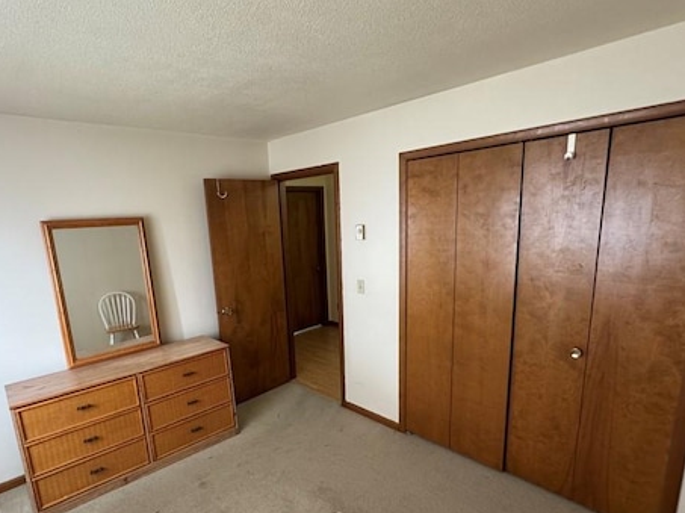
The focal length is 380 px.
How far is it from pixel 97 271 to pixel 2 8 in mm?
1652

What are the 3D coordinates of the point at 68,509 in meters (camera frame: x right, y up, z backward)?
(-1.58, -1.45, -1.86)

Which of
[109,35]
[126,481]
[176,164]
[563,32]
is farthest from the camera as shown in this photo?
[176,164]

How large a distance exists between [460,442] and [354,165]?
80.1 inches

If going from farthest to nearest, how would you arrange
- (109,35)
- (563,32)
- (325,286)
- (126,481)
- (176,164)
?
(325,286), (176,164), (126,481), (563,32), (109,35)

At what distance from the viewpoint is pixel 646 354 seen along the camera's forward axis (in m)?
1.80

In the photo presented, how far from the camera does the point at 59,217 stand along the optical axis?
7.46 feet

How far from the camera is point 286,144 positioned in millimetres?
3319

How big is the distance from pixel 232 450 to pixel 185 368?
26.5 inches

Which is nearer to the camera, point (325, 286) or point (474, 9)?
point (474, 9)

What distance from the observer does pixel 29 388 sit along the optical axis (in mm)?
1945

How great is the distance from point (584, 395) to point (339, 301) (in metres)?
1.70

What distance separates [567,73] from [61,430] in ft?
10.4

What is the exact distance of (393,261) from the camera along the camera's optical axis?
2.66m

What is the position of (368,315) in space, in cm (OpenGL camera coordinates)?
(18, -47, -287)

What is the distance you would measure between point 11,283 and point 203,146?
165 centimetres

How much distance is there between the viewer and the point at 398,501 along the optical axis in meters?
2.02

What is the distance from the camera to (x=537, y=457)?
2.15 metres

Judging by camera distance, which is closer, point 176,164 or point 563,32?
point 563,32

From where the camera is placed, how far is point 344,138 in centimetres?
287

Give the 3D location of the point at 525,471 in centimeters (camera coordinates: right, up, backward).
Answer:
(107, -129, -221)

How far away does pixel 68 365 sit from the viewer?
7.36ft

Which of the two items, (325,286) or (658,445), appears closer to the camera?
(658,445)
